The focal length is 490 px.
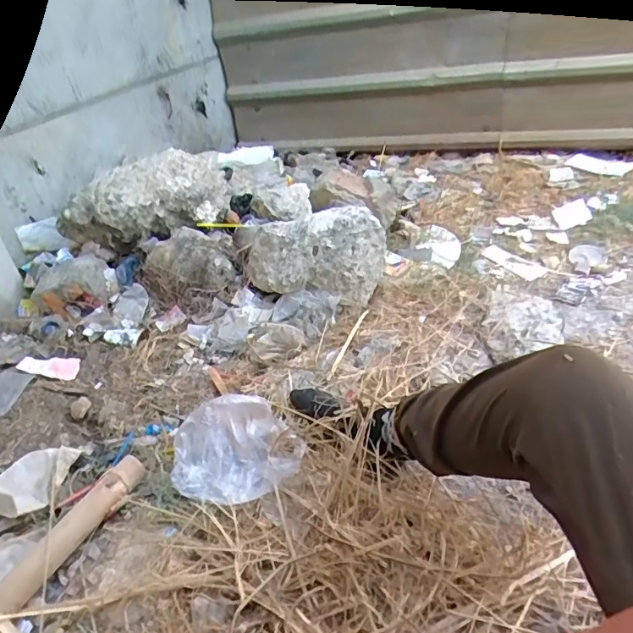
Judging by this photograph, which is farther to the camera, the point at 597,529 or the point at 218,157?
the point at 218,157

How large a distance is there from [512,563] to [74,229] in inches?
50.54

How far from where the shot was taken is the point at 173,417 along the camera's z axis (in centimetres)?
95.5

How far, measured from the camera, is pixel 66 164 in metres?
1.46

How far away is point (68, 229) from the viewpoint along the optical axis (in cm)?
134.1

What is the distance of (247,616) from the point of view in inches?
26.30

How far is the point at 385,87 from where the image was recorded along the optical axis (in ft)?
5.83

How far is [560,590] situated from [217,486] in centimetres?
50.9

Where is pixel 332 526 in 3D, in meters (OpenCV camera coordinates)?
(0.023, 0.312, 0.720)

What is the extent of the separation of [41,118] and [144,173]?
335mm

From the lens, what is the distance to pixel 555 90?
1.47 metres

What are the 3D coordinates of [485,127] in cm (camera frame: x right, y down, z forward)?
(58.9, -66.0, 169.3)

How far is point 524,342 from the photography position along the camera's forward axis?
93.8 cm

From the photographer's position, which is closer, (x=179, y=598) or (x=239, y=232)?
(x=179, y=598)

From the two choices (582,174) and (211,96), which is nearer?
(582,174)

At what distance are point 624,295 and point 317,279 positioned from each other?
2.466 feet

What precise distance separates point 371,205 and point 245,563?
0.98m

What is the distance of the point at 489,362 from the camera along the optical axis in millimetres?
1025

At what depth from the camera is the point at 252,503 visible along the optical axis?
30.52 inches

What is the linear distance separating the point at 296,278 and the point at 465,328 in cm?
41.3

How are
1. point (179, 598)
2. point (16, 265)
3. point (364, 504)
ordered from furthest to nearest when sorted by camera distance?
point (16, 265) → point (364, 504) → point (179, 598)

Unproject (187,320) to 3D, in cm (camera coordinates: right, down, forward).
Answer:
(-32.1, 0.9, 120.6)

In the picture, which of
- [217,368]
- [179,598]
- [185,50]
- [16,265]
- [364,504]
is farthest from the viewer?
[185,50]
